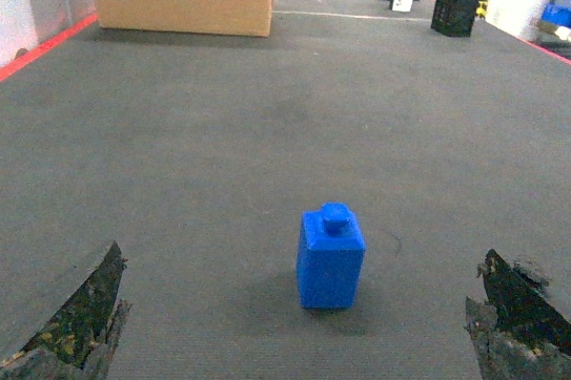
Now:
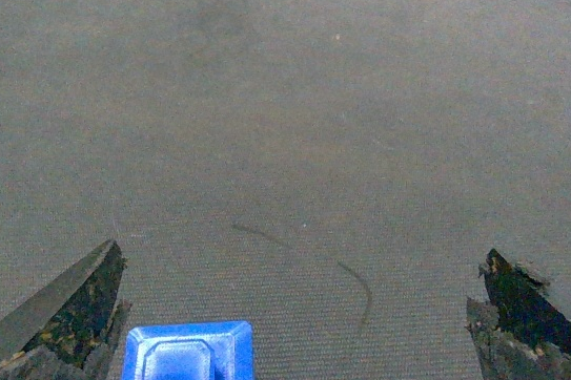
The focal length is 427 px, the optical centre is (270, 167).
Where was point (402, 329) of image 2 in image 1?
[418, 254]
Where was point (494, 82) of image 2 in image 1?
[465, 153]
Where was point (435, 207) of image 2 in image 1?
[433, 208]
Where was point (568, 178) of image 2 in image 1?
[508, 200]
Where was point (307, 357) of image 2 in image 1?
[370, 261]
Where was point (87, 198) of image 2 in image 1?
[236, 194]
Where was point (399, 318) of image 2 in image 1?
[416, 250]
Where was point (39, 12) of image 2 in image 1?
[173, 103]
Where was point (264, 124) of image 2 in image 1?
[329, 166]
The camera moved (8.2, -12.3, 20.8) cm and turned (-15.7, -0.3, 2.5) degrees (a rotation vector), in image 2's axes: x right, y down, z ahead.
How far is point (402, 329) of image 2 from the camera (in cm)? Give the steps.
Same point in image 1: (418, 254)
Lens distortion: small
With the camera's turn undone = (418, 254) rotated by (15.7, 0.3, -2.5) degrees = (419, 129)
Parallax in y = 129 − 329 = -200 px
Pixels from centre = 129 − 167 = -38 px
Depth = (focal length × move down − pixels from centre × move ahead) / parallax = (427 × (-12.3) − (-38) × 20.8) / (-200) = (-5252.1 − (-790.4)) / (-200) = -4461.7 / (-200) = 22.3 cm
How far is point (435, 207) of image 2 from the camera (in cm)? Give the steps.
Same point in image 1: (433, 208)
Lens distortion: small
With the camera's turn undone = (433, 208) rotated by (15.7, 0.3, -2.5) degrees = (437, 83)
Parallax in y = 83 − 207 = -124 px
Pixels from centre = 83 − 167 = -84 px
Depth = (focal length × move down − pixels from centre × move ahead) / parallax = (427 × (-12.3) − (-84) × 20.8) / (-124) = (-5252.1 − (-1747.2)) / (-124) = -3504.9 / (-124) = 28.3 cm
